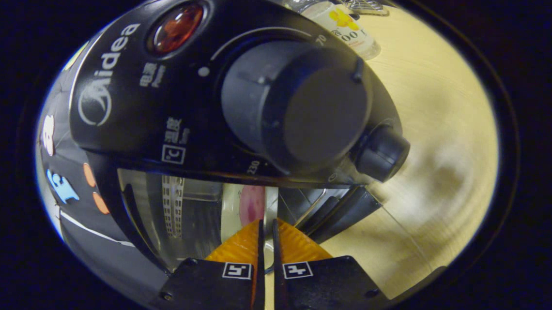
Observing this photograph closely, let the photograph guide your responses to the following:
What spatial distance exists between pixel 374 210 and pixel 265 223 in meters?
0.102

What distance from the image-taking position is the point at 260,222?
12.6 cm

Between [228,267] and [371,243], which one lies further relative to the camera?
[371,243]

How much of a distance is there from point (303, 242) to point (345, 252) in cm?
10.0

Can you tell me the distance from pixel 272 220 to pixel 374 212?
104mm

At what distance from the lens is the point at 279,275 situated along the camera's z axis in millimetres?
53

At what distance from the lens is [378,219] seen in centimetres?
11.7

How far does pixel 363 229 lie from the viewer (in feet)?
0.420

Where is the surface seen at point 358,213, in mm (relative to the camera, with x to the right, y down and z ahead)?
(79, 61, 122)

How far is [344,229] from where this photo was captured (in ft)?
0.430

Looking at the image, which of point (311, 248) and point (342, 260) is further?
point (311, 248)

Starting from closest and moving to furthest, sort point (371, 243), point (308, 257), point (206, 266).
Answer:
1. point (206, 266)
2. point (308, 257)
3. point (371, 243)

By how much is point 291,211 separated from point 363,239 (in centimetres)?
9.3

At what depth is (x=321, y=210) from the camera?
0.462ft

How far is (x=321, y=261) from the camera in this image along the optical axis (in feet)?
0.202

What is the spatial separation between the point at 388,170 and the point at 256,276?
3.74 inches

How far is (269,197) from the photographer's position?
136mm

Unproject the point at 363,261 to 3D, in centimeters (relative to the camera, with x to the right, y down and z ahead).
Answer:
(10.1, 13.0, 11.0)

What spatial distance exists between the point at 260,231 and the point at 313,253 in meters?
0.051

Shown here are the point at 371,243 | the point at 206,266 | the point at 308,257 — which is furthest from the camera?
the point at 371,243

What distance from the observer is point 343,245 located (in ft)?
0.471

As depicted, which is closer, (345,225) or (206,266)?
(206,266)

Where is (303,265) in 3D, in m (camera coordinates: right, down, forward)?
(0.016, 0.064, 0.060)
